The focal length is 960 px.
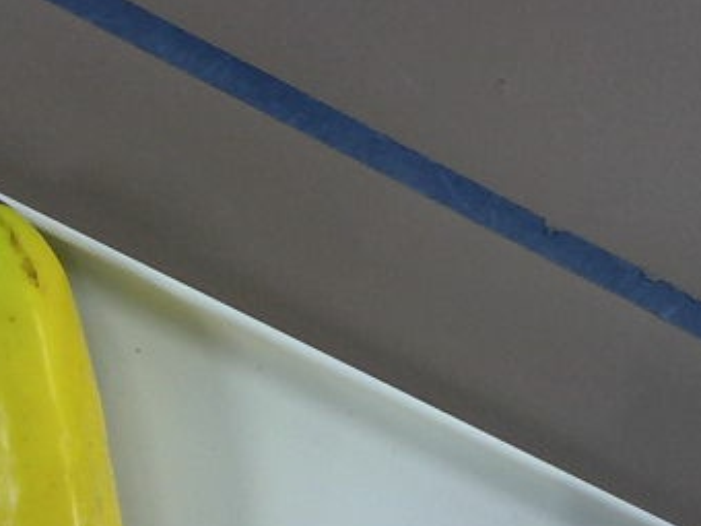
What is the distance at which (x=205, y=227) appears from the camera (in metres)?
0.254

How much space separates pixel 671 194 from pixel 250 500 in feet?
0.465

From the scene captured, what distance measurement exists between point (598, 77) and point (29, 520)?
183 mm

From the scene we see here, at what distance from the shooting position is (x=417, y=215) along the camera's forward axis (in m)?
0.259

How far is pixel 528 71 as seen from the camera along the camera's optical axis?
0.264 m

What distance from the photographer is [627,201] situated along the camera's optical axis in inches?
10.41

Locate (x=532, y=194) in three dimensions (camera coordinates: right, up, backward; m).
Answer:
(0.050, 0.019, -0.262)

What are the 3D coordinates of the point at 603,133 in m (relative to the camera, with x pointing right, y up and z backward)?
(0.071, 0.037, -0.265)

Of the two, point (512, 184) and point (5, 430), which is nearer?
point (5, 430)

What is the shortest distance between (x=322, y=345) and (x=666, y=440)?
0.099m

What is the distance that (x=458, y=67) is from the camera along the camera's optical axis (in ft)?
0.858

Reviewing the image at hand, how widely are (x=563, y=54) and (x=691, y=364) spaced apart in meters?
0.094

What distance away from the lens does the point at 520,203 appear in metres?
0.262

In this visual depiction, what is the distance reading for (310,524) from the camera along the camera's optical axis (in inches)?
9.89

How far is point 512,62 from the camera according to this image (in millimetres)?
263

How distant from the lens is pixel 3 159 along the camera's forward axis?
250mm

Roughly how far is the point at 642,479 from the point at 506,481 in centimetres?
4.0

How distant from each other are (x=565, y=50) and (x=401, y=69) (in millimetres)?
47

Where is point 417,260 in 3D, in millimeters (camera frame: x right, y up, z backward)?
(18, 1, -258)

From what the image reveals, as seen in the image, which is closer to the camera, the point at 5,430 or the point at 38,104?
the point at 5,430

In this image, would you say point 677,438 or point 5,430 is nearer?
point 5,430
